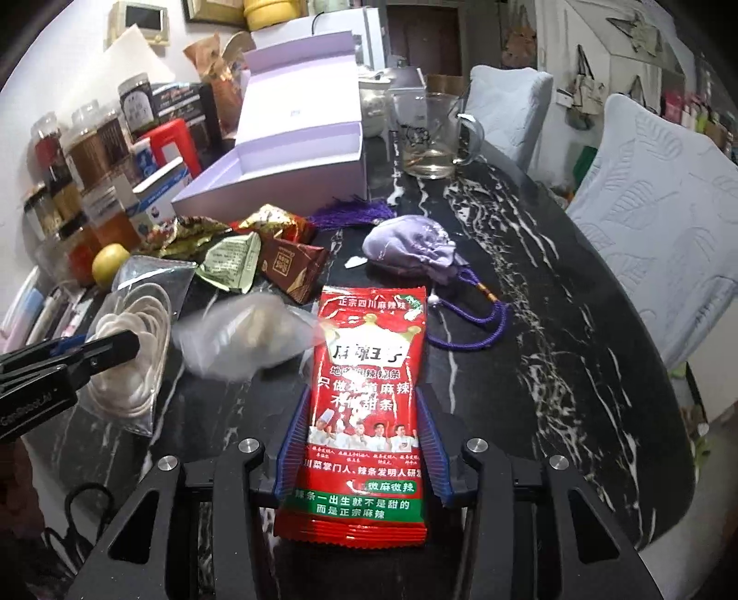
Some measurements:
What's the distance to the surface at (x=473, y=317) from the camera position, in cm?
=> approx. 17.2 centimeters
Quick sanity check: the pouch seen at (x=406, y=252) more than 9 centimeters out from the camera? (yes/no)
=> yes
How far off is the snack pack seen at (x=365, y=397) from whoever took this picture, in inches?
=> approx. 4.6 inches
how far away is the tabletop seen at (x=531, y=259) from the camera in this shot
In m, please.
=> approx. 0.210 meters
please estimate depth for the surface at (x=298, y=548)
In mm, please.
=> approx. 96 millimeters
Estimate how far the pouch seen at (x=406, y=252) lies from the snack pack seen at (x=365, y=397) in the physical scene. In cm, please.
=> approx. 10.7 centimeters
